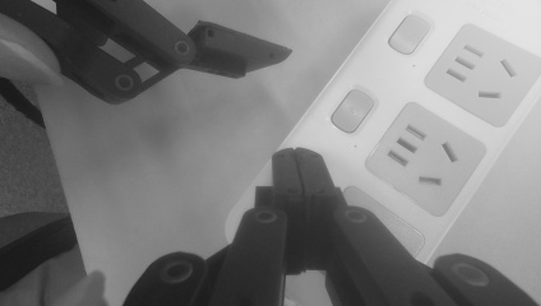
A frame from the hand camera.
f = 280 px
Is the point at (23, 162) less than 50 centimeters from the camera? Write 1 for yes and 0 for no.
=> 0
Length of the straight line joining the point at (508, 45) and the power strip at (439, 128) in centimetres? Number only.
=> 4.5
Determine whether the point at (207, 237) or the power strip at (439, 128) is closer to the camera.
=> power strip at (439, 128)
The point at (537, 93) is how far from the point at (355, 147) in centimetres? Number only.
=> 7.2
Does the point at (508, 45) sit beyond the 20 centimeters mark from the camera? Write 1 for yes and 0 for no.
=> 0
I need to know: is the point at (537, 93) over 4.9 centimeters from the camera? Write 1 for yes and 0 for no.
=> 1
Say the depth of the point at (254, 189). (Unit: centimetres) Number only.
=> 9.2
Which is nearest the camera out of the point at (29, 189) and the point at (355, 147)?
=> point at (355, 147)
